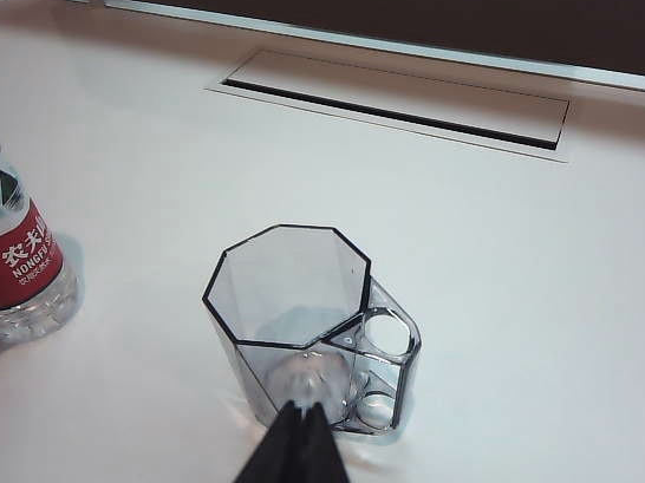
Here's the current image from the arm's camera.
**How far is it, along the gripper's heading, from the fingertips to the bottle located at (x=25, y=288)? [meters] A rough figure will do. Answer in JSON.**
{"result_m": 0.20}

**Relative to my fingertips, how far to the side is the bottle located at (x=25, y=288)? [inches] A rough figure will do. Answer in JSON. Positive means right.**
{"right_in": -8}

